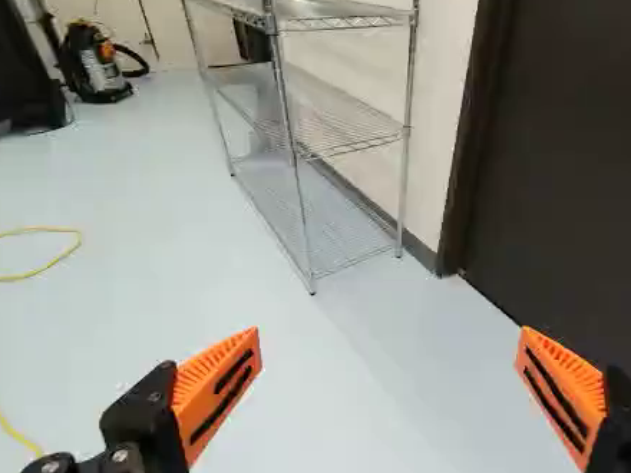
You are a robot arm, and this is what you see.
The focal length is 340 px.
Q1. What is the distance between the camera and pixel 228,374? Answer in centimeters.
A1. Roughly 16.2 centimeters.

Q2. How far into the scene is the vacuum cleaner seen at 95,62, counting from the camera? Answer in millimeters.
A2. Roughly 3424 millimeters.

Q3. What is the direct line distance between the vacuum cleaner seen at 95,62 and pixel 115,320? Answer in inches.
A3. Around 118.3 inches, point to point.

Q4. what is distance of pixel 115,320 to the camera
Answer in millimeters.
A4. Somewhere near 1313 millimeters.

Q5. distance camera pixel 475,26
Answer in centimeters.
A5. Roughly 78.8 centimeters.

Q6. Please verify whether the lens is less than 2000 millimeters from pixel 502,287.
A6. Yes.

